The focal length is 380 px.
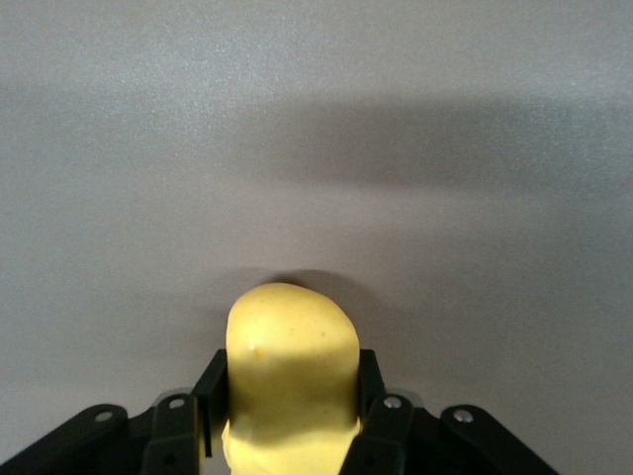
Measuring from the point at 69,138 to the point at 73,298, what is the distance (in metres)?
0.07

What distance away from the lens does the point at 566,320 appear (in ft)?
0.50

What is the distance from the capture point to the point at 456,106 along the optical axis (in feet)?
0.43

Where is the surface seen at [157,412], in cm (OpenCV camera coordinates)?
(-4.8, 5.0, 11.2)

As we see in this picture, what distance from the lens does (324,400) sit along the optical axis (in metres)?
0.13

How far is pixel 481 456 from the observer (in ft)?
0.30

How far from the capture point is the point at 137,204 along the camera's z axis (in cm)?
15.2

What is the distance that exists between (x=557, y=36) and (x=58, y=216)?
19.6cm

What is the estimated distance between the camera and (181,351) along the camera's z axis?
171 mm

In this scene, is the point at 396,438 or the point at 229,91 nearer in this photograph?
the point at 396,438

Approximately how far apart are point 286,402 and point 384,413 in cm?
3.8

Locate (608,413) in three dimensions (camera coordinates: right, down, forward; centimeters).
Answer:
(12.4, 7.3, 16.3)

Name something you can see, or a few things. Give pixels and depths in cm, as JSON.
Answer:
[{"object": "potato", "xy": [290, 372], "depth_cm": 13.1}]

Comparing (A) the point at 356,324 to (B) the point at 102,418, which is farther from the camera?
(A) the point at 356,324

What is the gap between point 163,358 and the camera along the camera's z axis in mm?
173

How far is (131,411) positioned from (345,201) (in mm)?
146

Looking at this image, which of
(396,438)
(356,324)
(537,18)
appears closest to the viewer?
(396,438)

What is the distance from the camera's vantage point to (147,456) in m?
0.09
